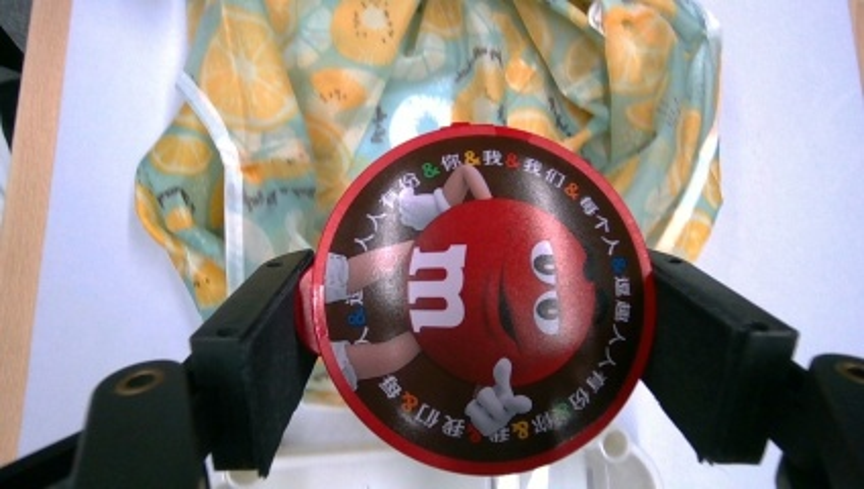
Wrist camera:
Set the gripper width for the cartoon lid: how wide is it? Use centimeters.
Around 6.4 cm
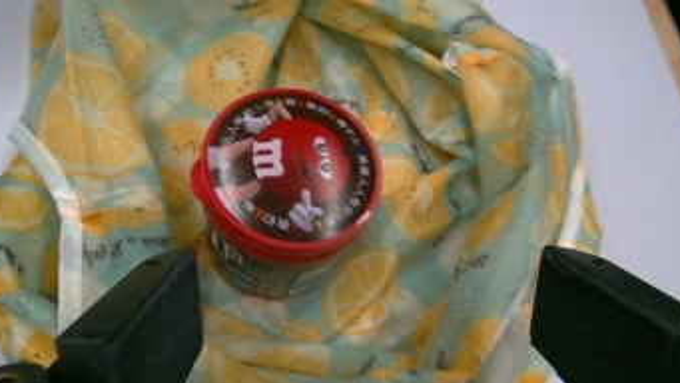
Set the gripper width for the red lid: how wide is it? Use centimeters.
Around 6.2 cm
